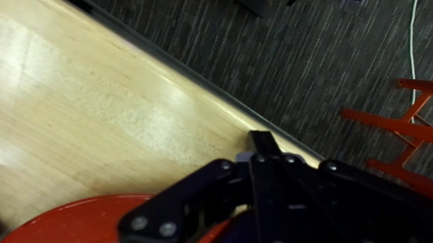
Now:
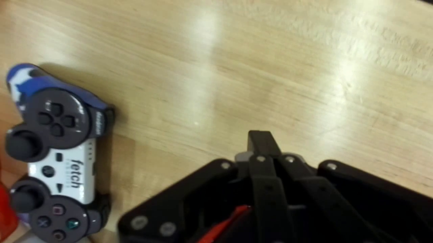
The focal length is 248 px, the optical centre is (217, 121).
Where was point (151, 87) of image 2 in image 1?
hidden
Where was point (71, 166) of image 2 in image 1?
out of view
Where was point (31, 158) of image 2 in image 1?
out of view
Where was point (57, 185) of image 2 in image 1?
out of view
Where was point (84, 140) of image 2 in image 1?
out of view
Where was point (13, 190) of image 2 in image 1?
out of view
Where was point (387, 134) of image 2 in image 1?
out of view
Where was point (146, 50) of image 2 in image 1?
[53, 170]
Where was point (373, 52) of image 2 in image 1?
hidden
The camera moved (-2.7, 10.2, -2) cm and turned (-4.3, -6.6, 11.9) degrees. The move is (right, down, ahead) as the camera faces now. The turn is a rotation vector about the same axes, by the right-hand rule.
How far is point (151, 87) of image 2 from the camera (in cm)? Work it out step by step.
Same point in image 1: hidden, so can't triangulate
Depth by eye ≈ 21.7 cm
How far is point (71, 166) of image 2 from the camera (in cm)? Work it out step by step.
Same point in image 1: out of view, so can't triangulate
Depth by eye ≈ 19.7 cm
